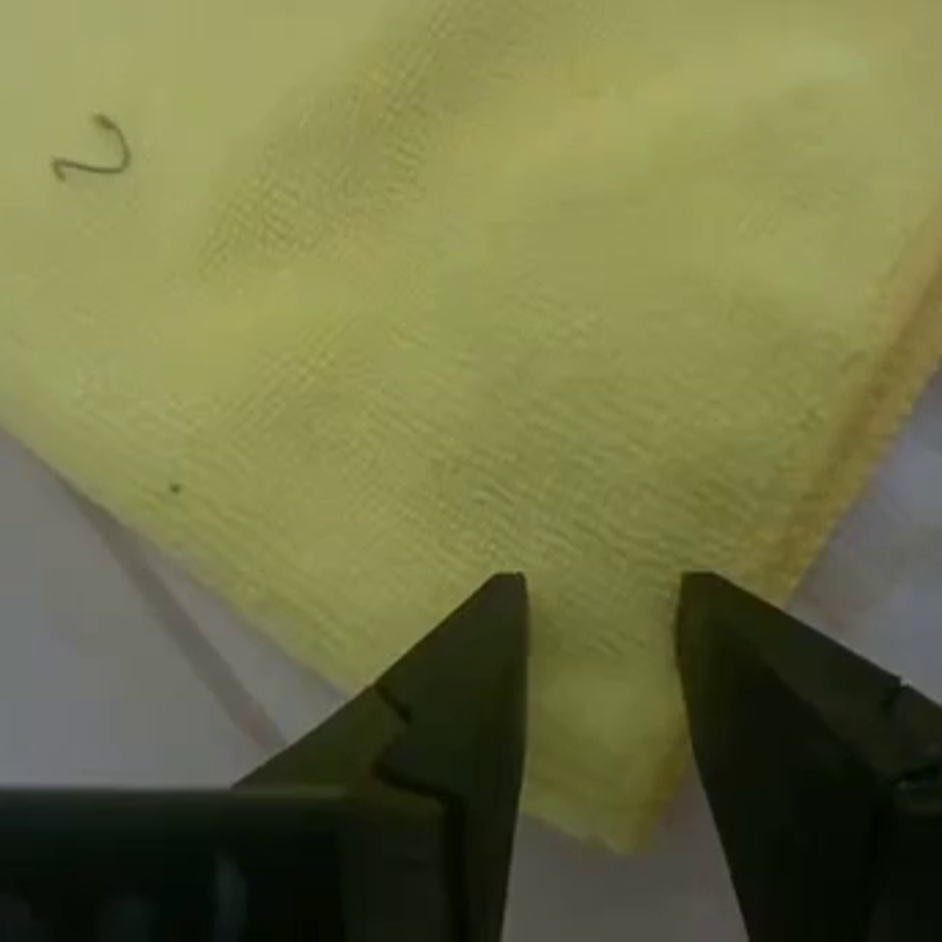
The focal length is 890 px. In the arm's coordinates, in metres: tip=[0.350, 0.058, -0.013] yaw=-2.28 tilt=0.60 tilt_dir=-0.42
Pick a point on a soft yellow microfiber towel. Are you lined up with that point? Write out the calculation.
Soft yellow microfiber towel: at (512, 284)
Spot straight below the gripper: (604, 604)
Gap right in the picture ~ -0.012 m
Gap up in the picture ~ 0.043 m
Picture right, in the arm's axes = (cos(yaw), sin(yaw)) = (cos(-2.28), sin(-2.28)) = (-0.651, -0.759)
Picture up, in the arm's axes = (-sin(yaw), cos(yaw)) = (0.759, -0.651)
Move = gap right * picture right + gap up * picture up = -0.012 * (-0.651, -0.759) + 0.043 * (0.759, -0.651) = (0.040, -0.019) m
Target = tip + move = (0.350, 0.058) + (0.040, -0.019) = (0.390, 0.039) m
Distance to move = sqrt(0.040**2 + (-0.019)**2) = 0.044 m
Lined up (within 0.02 m)? 0.044 >= 0.02, so no
